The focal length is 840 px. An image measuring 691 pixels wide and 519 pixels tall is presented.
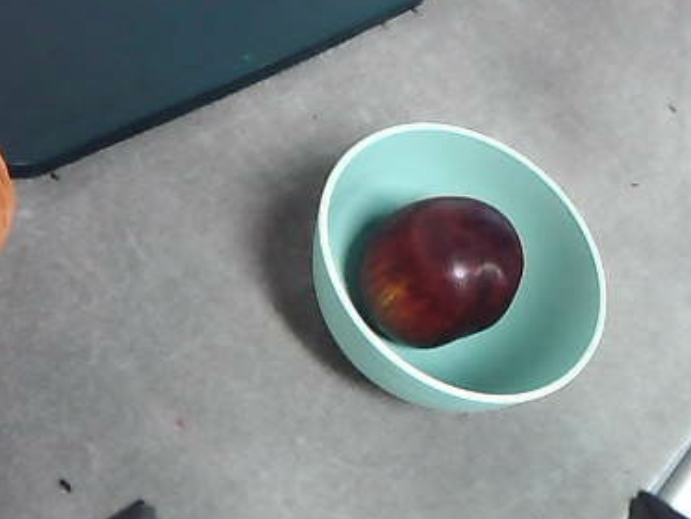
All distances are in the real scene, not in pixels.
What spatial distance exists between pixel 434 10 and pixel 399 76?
57mm

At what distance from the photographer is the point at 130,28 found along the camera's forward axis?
0.379 metres

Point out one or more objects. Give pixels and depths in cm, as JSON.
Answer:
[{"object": "bowl", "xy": [540, 317], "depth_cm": 34.9}]

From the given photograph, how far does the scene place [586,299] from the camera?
0.337 metres

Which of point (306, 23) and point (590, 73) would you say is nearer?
point (306, 23)

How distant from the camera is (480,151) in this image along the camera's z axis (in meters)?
0.357

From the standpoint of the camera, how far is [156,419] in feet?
0.992

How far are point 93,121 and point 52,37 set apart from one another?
44 millimetres

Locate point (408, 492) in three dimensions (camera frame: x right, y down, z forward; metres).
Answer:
(0.024, 0.090, 0.321)

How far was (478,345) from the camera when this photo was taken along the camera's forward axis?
35.2 cm

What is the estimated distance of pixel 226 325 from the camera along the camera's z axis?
330 millimetres

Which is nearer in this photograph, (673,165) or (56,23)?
(56,23)

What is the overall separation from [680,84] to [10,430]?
0.418 m

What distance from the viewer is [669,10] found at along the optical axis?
54.0 cm

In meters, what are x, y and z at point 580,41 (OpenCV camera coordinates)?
(0.137, -0.126, 0.493)

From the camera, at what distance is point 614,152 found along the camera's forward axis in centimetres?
45.7

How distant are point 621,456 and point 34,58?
299mm

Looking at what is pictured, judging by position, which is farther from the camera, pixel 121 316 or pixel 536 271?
pixel 536 271
